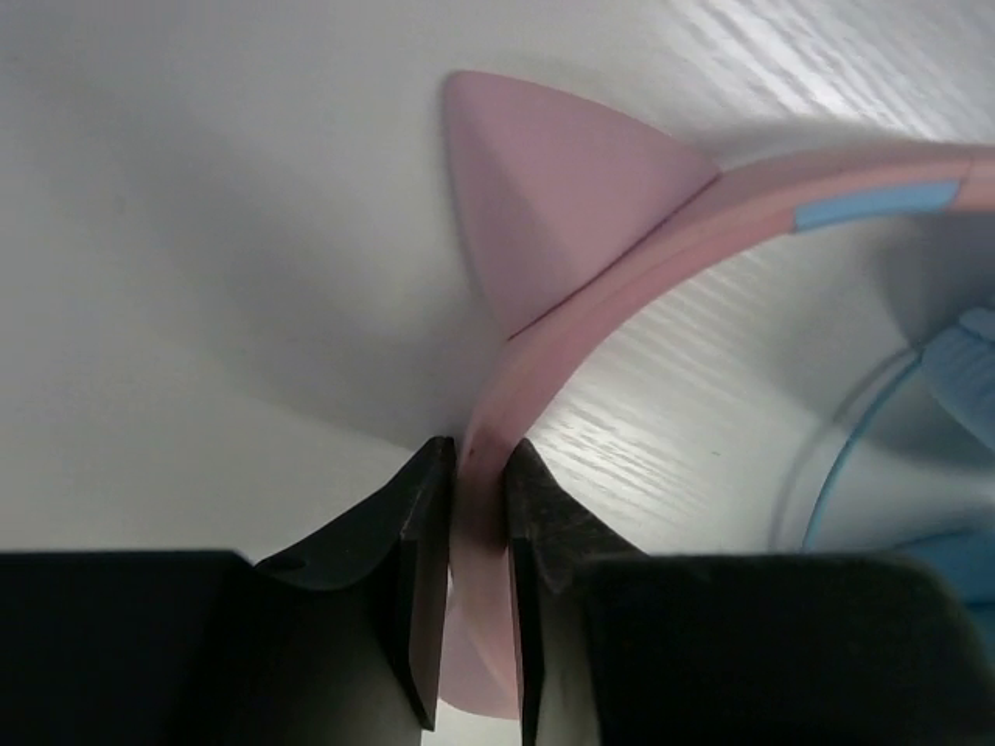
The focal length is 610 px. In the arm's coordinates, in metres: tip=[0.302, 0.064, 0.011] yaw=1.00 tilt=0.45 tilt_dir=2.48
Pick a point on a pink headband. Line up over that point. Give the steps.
Pink headband: pixel (588, 210)
Spot straight below the gripper: (478, 447)
Offset right in the image ≈ 0.022 m
Offset up in the image ≈ 0.058 m
Image right, in the arm's axes = (cos(yaw), sin(yaw)) = (cos(1.00), sin(1.00)) = (0.540, 0.841)
Image up, in the arm's axes = (-sin(yaw), cos(yaw)) = (-0.841, 0.540)
Move = offset right × image right + offset up × image up = 0.022 × (0.540, 0.841) + 0.058 × (-0.841, 0.540) = (-0.037, 0.050) m
Target = tip + move = (0.302, 0.064) + (-0.037, 0.050) = (0.265, 0.114) m
Length of the move = √((-0.037)² + 0.050²) = 0.062 m
Lined up before the move (within 0.02 m)? 0.062 ≥ 0.02, so no
